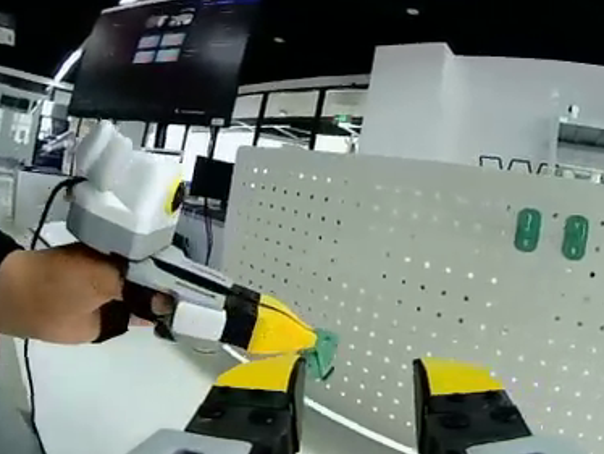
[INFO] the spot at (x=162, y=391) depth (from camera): 16.9 inches
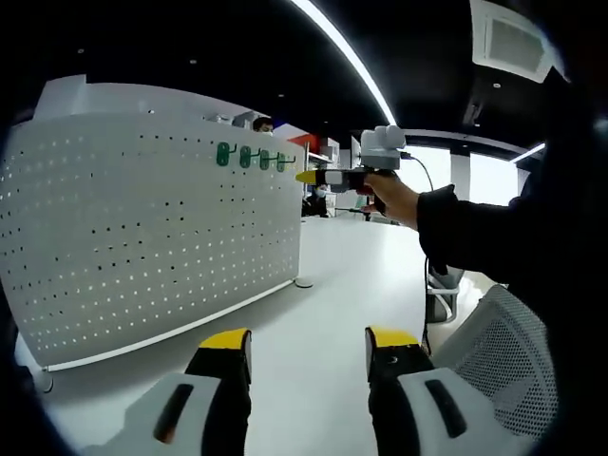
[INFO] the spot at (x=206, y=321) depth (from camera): 13.2 inches
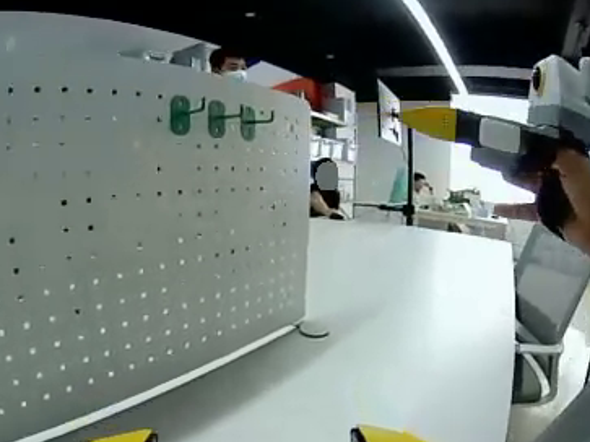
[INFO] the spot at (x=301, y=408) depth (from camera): 13.4 inches
